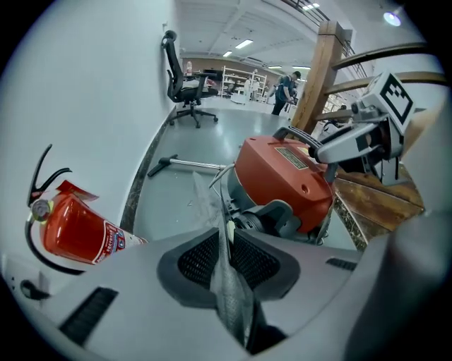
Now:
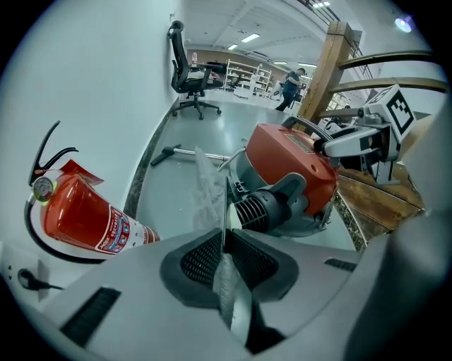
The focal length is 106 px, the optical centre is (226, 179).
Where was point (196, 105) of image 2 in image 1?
[193, 113]
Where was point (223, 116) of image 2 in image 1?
[220, 124]
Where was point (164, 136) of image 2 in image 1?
[162, 146]
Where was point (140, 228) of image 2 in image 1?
[136, 242]
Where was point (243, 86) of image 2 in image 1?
[239, 92]
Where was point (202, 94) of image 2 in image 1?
[198, 103]
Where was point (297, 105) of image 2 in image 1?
[293, 108]
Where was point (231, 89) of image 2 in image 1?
[228, 95]
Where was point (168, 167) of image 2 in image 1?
[165, 177]
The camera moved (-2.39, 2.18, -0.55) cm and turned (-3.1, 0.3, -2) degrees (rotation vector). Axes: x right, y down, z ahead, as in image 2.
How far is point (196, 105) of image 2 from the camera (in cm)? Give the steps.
Match in image 1: (193, 113)
Lens distortion: too large to triangulate
Depth ≈ 122.6 cm
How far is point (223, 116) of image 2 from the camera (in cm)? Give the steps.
Match in image 1: (220, 124)
Lens distortion: too large to triangulate
Depth ≈ 137.2 cm
